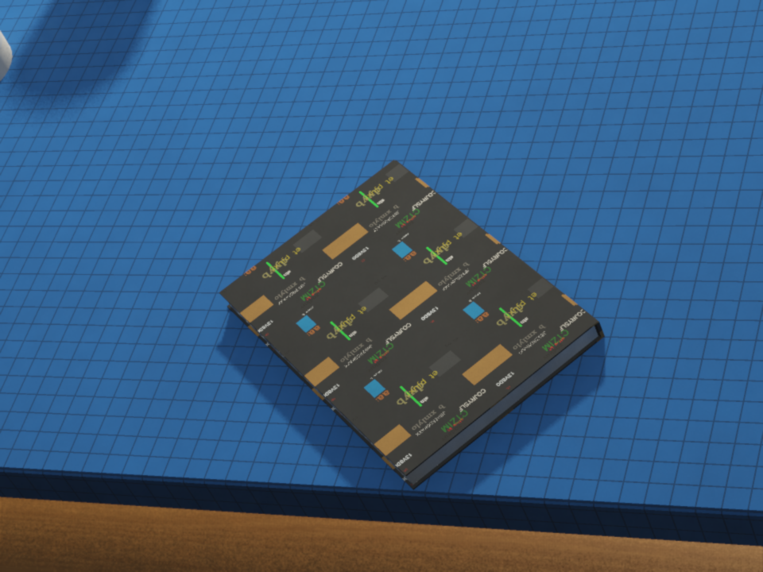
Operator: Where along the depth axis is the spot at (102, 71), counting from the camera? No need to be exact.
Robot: It's about 52 inches away.
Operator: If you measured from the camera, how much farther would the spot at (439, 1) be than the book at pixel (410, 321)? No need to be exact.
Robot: Around 7 inches deeper.
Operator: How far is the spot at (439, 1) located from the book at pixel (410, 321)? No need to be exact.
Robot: My estimate is 11 inches.
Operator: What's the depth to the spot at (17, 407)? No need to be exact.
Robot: The depth is 45 inches.
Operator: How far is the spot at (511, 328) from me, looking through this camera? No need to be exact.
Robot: The spot at (511, 328) sits about 41 inches away.
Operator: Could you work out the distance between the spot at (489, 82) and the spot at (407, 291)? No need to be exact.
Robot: Straight line: 7 inches.
